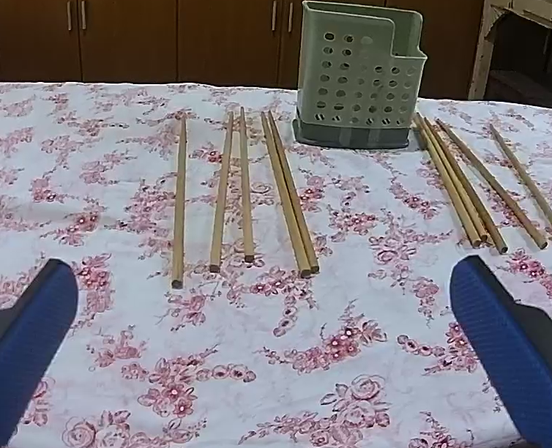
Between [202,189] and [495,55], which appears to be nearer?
[202,189]

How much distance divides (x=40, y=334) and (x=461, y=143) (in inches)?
19.70

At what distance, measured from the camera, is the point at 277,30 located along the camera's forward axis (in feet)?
4.924

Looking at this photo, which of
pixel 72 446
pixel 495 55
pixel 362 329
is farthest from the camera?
pixel 495 55

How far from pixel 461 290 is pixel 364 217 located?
0.851ft

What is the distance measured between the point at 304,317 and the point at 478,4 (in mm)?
1661

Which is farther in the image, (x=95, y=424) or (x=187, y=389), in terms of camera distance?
(x=187, y=389)

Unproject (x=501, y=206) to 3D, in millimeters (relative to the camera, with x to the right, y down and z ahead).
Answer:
(216, -9, 396)

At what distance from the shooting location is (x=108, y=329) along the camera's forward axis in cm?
25.6

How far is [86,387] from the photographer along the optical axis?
0.724 feet

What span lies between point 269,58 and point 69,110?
3.890 feet

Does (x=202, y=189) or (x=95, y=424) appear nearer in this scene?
(x=95, y=424)

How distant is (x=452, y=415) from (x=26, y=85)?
0.642 metres

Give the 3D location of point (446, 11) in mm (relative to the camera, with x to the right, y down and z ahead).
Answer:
(658, -781, 1480)

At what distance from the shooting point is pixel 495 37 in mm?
1439

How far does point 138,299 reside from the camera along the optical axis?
0.916ft

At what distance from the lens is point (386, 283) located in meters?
0.309

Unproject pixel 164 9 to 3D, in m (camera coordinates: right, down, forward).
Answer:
(-0.398, -0.743, 1.420)

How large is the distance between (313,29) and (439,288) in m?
0.265

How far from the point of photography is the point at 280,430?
0.216 meters

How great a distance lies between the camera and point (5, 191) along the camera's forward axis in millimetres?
352

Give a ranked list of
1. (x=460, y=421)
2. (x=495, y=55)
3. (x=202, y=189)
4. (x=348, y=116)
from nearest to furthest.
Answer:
(x=460, y=421) < (x=202, y=189) < (x=348, y=116) < (x=495, y=55)

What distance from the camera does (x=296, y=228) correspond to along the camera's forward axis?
1.137ft
